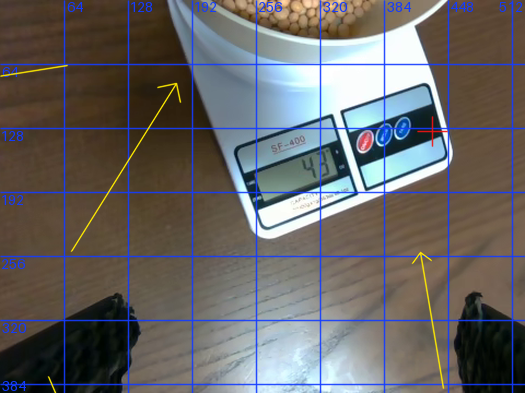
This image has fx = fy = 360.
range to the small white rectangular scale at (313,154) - 0.22 metres
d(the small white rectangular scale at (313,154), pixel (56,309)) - 0.18 metres
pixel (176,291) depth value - 0.23 metres
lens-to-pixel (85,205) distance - 0.23 metres
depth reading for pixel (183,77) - 0.24 metres
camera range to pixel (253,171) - 0.22 metres
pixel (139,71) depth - 0.24 metres
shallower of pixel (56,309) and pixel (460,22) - pixel (56,309)
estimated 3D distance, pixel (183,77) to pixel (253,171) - 0.08 metres
